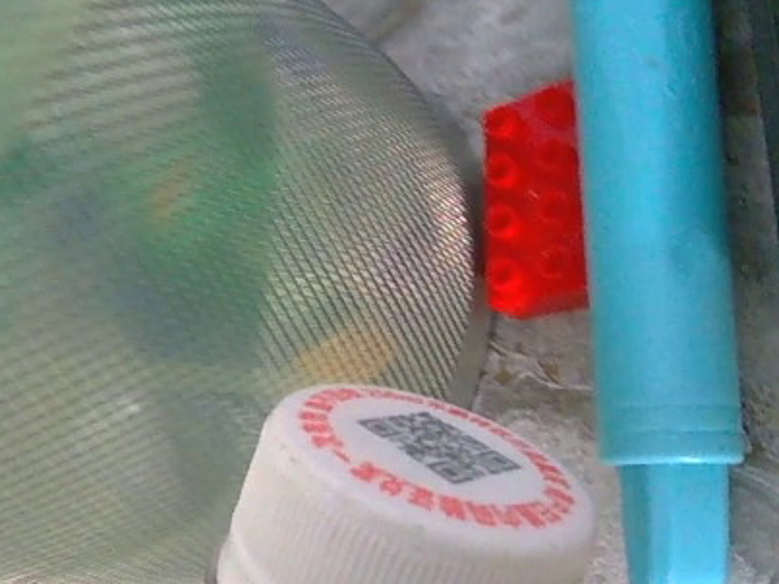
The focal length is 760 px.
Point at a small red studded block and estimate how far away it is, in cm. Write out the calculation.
Location: (534, 213)
Opposite edges: (527, 97), (538, 315)
Size in the image = √((538 - 527)² + (315 - 97)²) = 218 px
Actual size ≈ 6.4 cm
Distance = focal length × actual size / size in the image = 760 × 6.4 / 218 = 22.3 cm
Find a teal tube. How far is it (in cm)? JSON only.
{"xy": [642, 0], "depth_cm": 18.5}
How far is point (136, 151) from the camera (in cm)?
14.1
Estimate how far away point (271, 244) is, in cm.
16.9
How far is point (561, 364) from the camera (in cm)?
22.5
